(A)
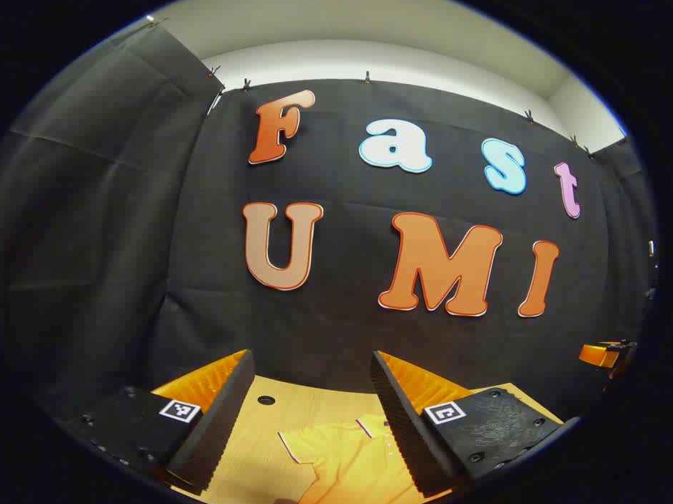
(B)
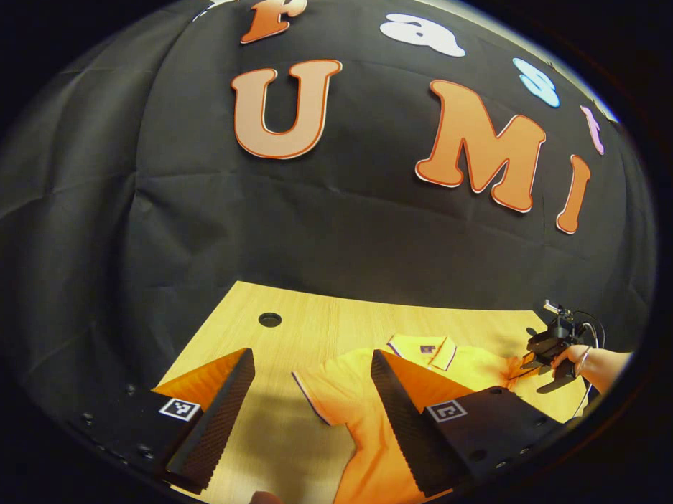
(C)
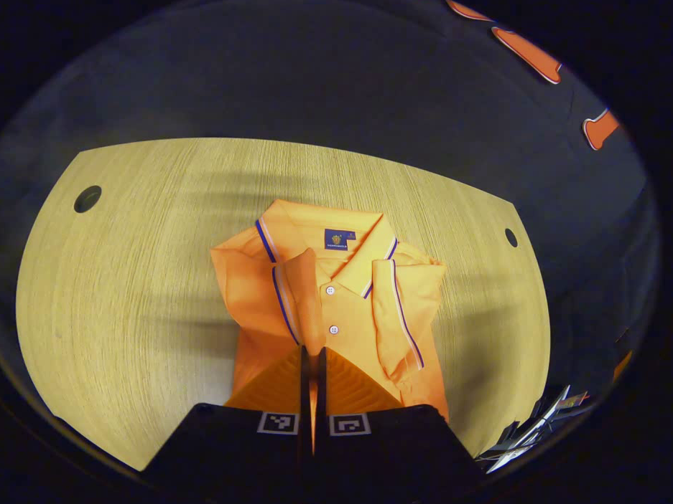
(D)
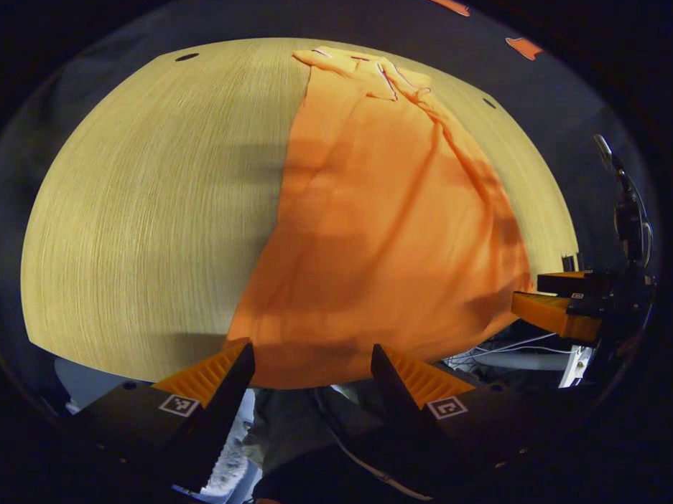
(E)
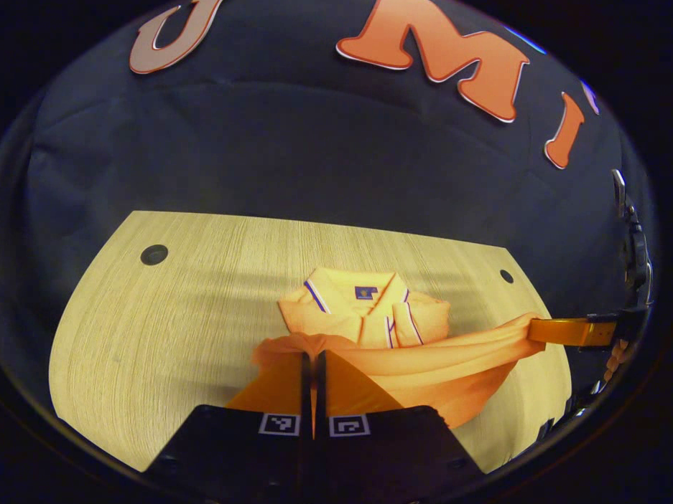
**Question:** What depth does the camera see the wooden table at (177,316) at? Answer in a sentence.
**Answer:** The wooden table at (177,316) sits about 0.262 m away.

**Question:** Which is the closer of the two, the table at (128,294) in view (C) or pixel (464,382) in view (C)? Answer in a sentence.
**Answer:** The table at (128,294) in view (C) sits closer.

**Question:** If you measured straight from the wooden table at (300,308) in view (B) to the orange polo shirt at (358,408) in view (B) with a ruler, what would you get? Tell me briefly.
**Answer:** About 0.336 m.

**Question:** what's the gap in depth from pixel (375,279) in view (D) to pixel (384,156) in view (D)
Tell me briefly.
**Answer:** 0.037 m behind.

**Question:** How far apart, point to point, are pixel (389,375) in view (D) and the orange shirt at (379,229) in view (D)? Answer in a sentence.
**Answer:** That's roughly 0.134 m.

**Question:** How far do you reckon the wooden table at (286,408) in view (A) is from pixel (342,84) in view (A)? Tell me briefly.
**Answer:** Best guess: 1.388 m.

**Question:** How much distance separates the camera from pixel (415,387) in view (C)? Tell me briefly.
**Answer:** Approximately 0.213 m.

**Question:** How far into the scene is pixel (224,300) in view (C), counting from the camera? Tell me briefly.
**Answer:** Close to 0.210 m.

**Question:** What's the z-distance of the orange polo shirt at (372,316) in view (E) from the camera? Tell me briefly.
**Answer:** About 0.340 m from the camera.

